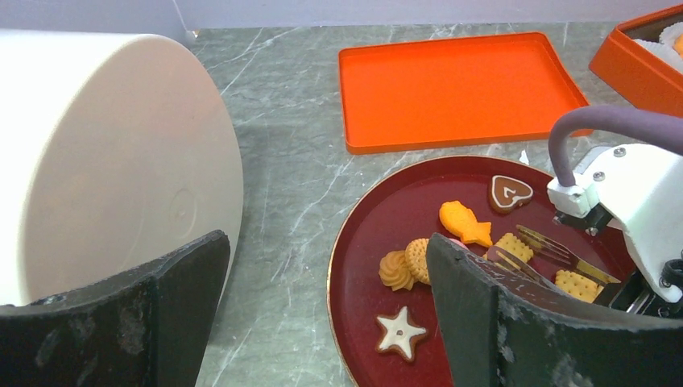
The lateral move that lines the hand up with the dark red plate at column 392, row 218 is 0.063 m to the right.
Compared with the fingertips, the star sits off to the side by 0.062 m to the right.
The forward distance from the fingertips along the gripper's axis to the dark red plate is 0.146 m.
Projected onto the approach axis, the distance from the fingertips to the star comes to 0.020 m.
